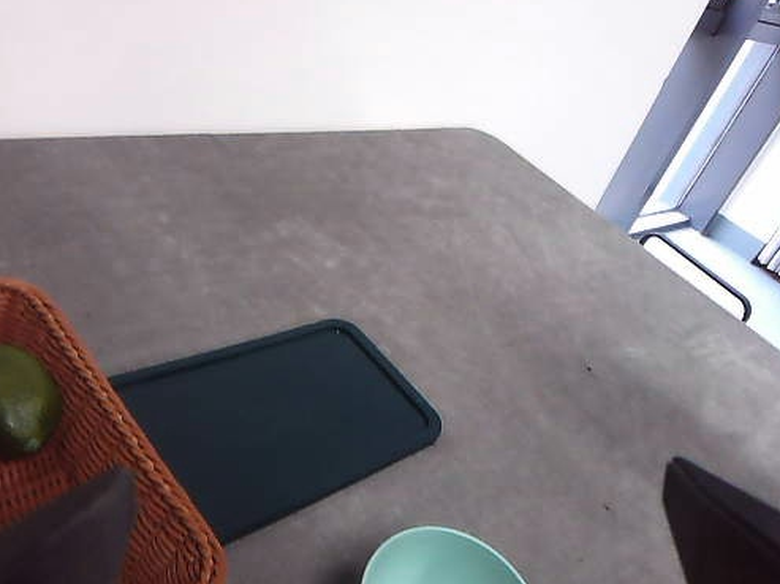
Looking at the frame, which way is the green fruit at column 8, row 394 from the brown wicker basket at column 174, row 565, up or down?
up

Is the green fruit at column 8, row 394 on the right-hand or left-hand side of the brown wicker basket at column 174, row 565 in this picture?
left

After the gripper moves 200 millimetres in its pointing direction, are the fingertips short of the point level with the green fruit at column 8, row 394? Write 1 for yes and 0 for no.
1

